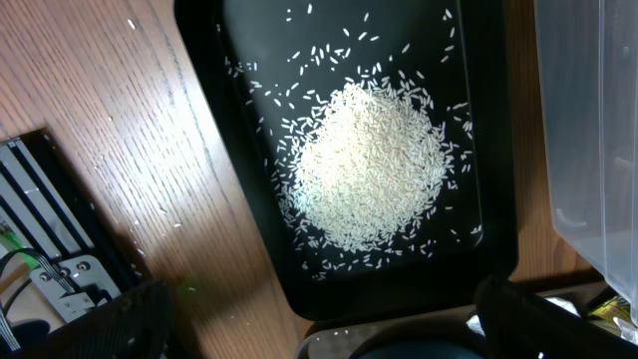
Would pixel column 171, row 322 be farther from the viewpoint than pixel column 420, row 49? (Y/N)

Y

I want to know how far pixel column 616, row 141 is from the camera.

17.9 centimeters

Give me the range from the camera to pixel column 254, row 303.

32.8 centimeters

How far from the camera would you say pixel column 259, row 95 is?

24.3 centimeters

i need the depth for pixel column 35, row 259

28.0 centimeters

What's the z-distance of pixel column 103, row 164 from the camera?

27.1 centimeters

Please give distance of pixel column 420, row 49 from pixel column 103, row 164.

26.9 centimeters

